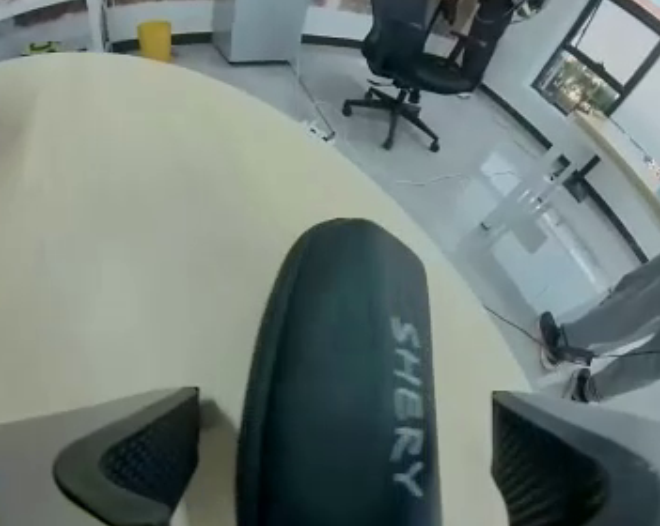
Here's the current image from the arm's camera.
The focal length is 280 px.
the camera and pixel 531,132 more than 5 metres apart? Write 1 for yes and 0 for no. 0
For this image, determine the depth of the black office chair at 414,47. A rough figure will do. 1.3 metres
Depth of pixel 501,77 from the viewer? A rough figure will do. 2.9 metres
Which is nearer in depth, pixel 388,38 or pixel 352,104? pixel 388,38
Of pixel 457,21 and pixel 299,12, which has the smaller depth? pixel 299,12
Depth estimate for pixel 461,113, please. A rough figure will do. 2.3 metres
